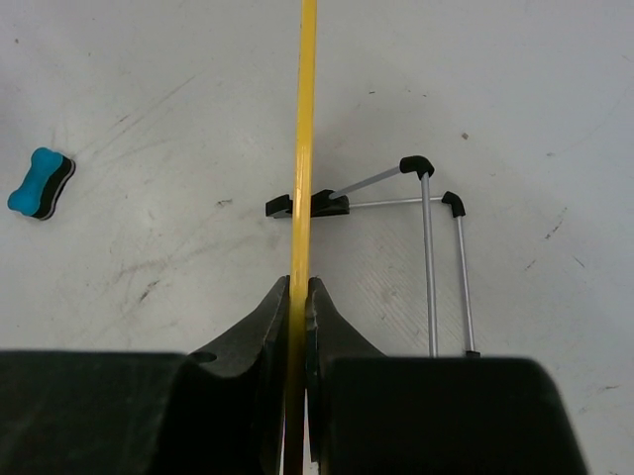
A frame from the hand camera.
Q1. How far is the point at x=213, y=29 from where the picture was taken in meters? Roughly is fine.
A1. Approximately 0.42 m.

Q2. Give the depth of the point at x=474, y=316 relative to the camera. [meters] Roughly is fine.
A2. Approximately 0.32 m.

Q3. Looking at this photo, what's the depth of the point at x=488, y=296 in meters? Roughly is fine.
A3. Approximately 0.32 m.

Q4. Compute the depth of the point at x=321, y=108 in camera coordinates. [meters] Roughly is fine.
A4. Approximately 0.38 m.

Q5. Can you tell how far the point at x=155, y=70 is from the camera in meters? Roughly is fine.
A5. Approximately 0.42 m.

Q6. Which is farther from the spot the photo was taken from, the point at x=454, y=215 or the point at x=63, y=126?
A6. The point at x=63, y=126.

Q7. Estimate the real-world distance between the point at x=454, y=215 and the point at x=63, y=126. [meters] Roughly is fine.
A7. Approximately 0.42 m.

